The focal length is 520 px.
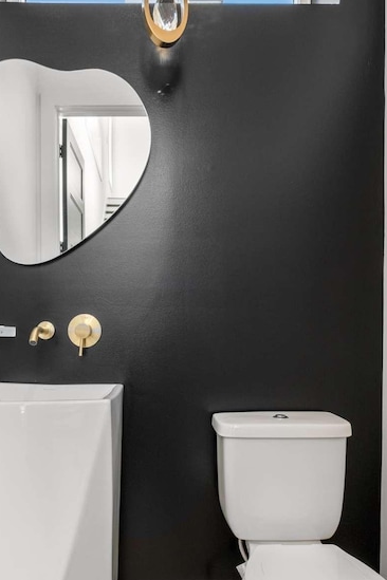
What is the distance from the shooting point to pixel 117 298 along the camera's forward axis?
167 cm

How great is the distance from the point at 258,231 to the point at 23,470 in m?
1.05

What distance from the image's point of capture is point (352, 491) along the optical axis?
1669 millimetres

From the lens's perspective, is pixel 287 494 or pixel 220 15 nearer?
pixel 287 494

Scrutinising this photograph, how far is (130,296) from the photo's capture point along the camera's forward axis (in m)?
1.67

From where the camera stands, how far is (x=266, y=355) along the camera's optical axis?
169 cm

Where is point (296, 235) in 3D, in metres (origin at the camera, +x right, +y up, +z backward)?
(0.33, 0.17, -1.74)

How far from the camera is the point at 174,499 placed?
1.62 m

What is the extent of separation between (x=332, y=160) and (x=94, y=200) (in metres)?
0.78

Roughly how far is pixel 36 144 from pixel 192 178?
0.52m

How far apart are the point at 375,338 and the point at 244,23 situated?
1.09 m

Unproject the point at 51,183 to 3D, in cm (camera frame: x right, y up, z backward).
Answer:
(-46, 34, -170)

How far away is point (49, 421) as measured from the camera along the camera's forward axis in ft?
3.62

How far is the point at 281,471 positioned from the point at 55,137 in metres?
1.25

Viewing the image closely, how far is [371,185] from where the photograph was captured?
179 centimetres

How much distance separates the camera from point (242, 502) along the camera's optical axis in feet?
4.61

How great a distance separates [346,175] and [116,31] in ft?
2.84

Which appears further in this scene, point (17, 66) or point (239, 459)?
point (17, 66)

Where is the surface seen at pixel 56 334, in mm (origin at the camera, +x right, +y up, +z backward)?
(-446, -146, -1644)

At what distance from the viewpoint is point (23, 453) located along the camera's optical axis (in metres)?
1.09

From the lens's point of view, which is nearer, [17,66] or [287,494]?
[287,494]
